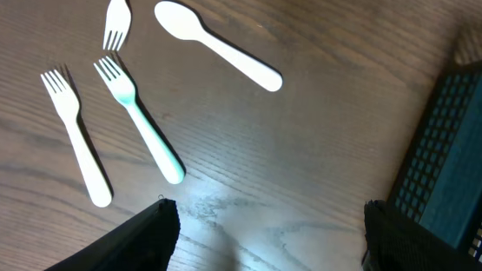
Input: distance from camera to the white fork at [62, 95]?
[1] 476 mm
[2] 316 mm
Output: 2
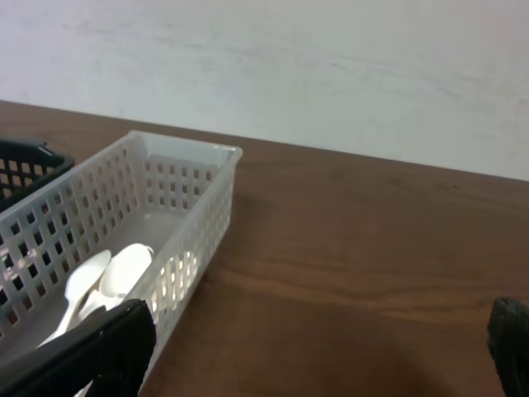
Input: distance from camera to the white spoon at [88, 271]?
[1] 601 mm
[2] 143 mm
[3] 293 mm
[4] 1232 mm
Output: 3
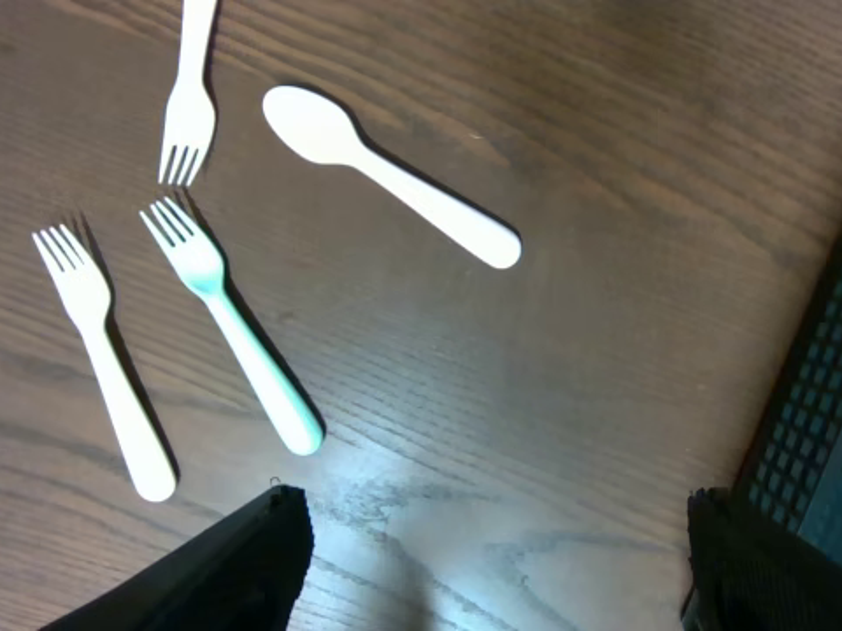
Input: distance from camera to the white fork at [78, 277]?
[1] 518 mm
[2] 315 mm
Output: 2
